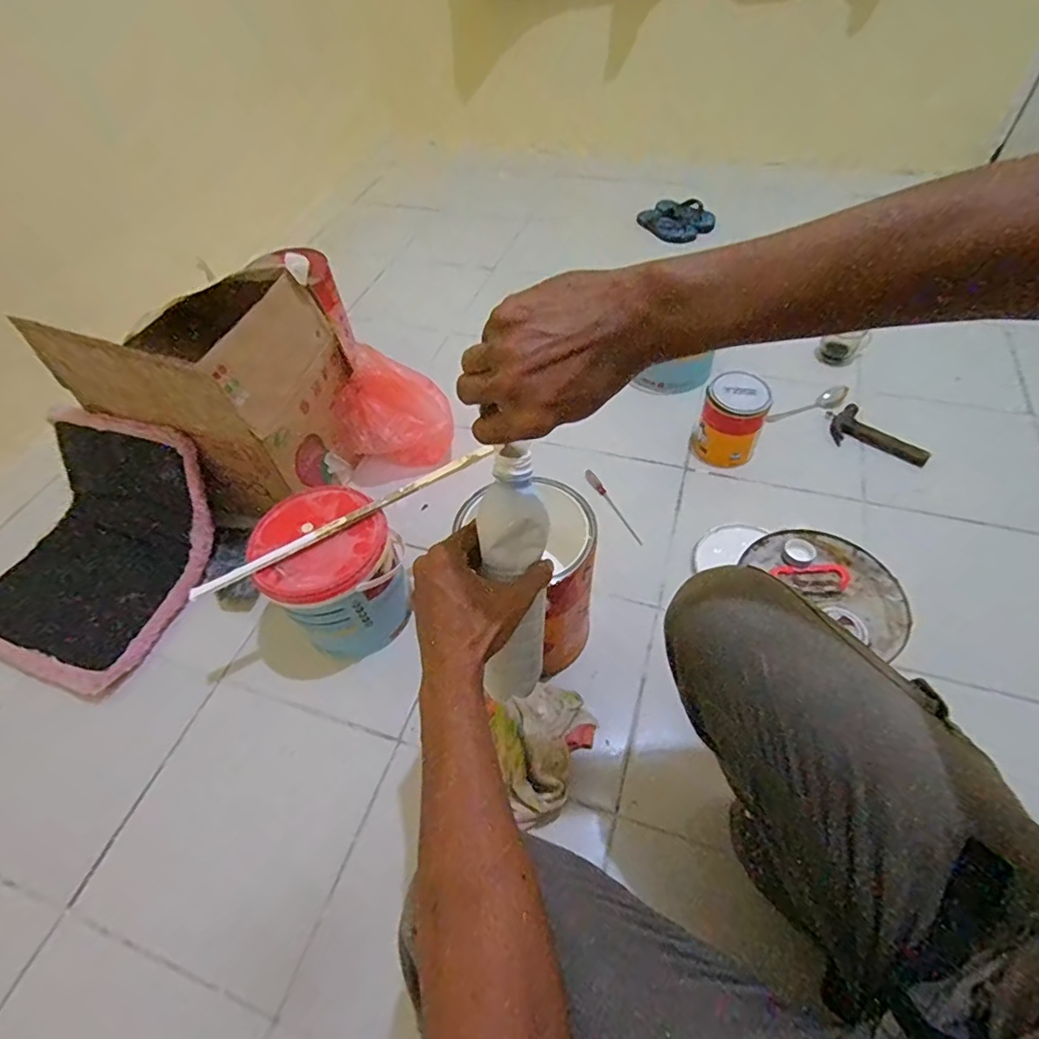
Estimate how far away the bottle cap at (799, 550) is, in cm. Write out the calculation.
Edge pixels: (781, 553), (817, 553)
Physical size ≈ 4.2 cm
Apparent size = 817 − 781 = 36 px
Focal length ≈ 550 px
Depth = focal length × physical size ÷ apparent size = 550 × 4.2 ÷ 36 = 64.2 cm
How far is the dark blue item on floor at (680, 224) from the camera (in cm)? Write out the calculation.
Edge pixels: (636, 222), (716, 219)
Physical size ≈ 22.7 cm
Apparent size = √((716 − 636)² + (222 − 219)²) = 80 px
Depth = focal length × physical size ÷ apparent size = 550 × 22.7 ÷ 80 = 156.1 cm
